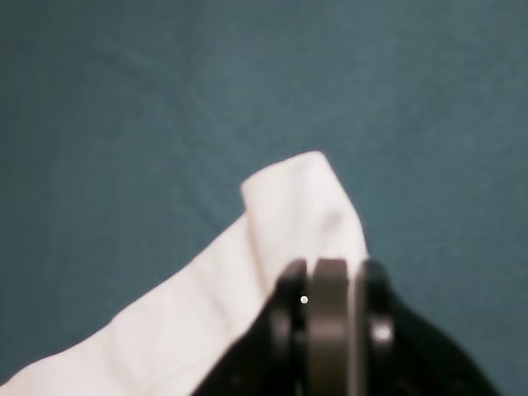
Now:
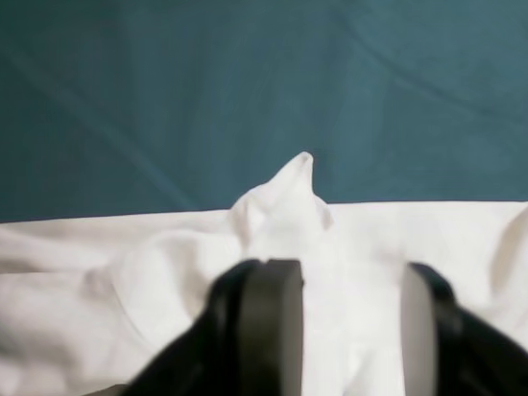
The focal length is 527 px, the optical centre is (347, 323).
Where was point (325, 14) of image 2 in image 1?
[140, 169]
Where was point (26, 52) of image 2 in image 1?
out of view
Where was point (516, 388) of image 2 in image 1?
on the gripper
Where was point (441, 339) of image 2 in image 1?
on the gripper
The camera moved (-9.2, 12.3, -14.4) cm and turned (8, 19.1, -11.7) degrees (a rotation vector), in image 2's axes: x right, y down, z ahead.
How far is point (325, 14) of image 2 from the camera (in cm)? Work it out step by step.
In image 1: (140, 169)
Lens distortion: small
With the camera's turn undone = (140, 169) rotated by (-8, -19.1, 11.7) degrees = (-50, 159)
Shift in x = -50 - 325 = -375 px
Pixels from centre = -50 - 347 = -397 px
Depth = (focal length * move right - pixels from centre * move ahead) / shift = (527 * (-9.2) - (-397) * (-14.4)) / (-375) = (-4848.4 - 5716.8) / (-375) = -10565.2 / (-375) = 28.2 cm
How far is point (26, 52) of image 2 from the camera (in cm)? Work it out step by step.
In image 1: out of view, so can't triangulate
Depth by eye: about 32.9 cm
